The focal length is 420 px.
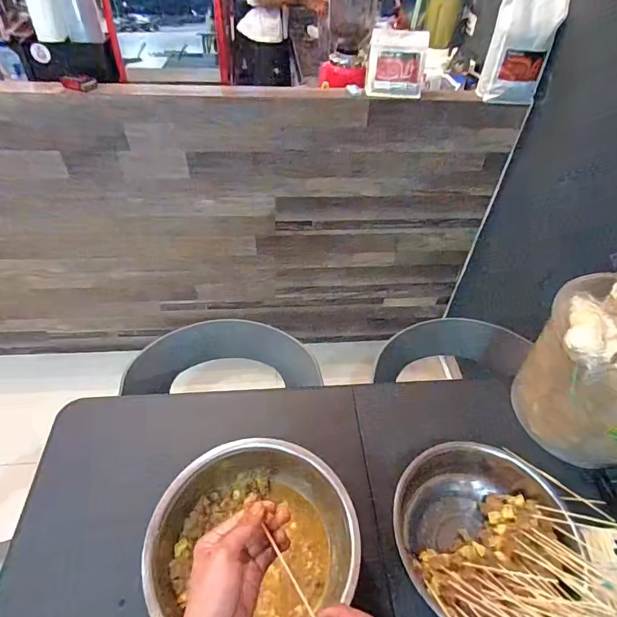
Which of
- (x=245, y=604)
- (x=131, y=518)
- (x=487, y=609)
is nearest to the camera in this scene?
(x=245, y=604)

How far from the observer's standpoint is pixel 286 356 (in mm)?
1016

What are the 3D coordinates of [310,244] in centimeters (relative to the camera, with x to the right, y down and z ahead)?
(0.6, -23.5, 154.7)

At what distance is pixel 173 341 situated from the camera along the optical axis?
3.304 ft

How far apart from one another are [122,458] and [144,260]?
2.847 ft

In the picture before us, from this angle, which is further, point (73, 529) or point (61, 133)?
point (61, 133)

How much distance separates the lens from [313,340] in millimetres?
1794

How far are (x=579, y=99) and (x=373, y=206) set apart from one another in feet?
2.083

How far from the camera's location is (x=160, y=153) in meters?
1.290

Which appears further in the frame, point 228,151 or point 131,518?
point 228,151

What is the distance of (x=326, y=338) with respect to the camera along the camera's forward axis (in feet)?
5.881

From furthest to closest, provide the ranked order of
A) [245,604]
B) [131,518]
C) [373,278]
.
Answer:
[373,278] → [131,518] → [245,604]

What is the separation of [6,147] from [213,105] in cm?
62.3

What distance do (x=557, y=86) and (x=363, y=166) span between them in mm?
577

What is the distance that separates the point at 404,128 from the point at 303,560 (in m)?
1.155

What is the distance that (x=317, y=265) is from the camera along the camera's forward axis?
63.28 inches

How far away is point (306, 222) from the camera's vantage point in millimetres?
1486

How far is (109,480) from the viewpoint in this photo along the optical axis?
2.741 feet

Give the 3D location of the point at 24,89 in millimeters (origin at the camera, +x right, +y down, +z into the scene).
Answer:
(-773, -596, 1139)

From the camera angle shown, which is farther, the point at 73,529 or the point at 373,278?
the point at 373,278

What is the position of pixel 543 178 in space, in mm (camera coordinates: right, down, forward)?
(693, -385, 1232)

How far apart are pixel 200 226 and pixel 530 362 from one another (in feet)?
3.690

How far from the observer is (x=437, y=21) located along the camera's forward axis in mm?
1530
